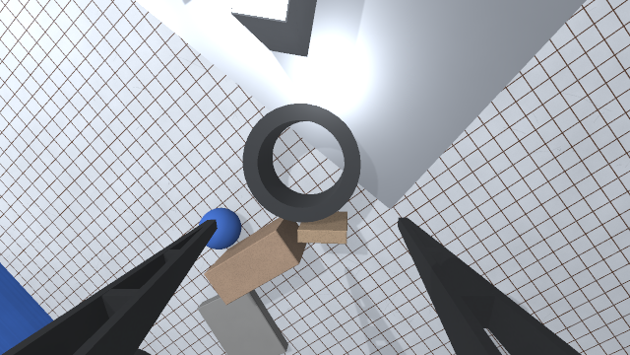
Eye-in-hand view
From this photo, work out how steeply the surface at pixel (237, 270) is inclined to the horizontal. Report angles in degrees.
0°

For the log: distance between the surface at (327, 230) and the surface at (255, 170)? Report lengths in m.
0.082 meters

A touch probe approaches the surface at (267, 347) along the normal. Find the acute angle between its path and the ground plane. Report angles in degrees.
90°

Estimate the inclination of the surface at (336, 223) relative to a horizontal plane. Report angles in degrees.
90°

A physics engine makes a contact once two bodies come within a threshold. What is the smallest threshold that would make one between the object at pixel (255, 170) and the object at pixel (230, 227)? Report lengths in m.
0.043 meters

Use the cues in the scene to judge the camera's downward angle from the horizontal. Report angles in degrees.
77°

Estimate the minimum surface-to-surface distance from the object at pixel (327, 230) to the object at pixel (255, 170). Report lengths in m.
0.004 meters

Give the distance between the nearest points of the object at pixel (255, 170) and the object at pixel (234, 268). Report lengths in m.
0.009 meters

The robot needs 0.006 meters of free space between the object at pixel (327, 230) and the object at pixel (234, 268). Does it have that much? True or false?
True

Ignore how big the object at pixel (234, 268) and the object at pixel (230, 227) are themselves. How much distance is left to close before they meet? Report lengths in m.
0.005 meters

